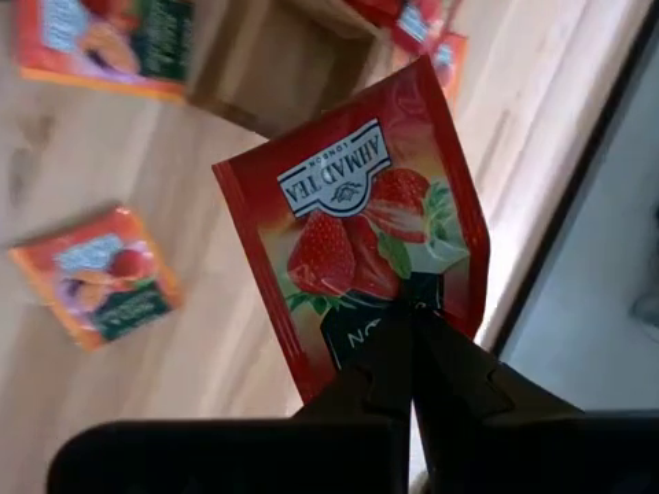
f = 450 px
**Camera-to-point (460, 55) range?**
Approximately 342 mm.

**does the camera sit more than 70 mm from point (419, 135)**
Yes.

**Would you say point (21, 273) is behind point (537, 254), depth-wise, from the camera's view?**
No.

